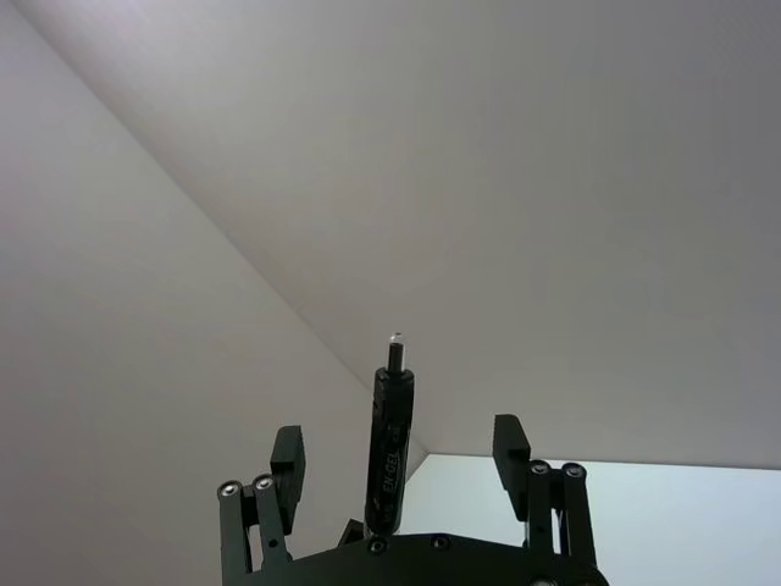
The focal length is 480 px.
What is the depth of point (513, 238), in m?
0.412
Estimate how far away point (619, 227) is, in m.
0.342
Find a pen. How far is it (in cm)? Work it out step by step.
Position in the image: (391, 441)
Endpoints: (371, 437), (409, 439)
Size in the image = sqrt((409 - 371)^2 + (439 - 437)^2) = 38 px
Physical size ≈ 1.2 cm
Distance = focal length * physical size / size in the image = 480 * 1.2 / 38 = 15.2 cm
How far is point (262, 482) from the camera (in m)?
0.146
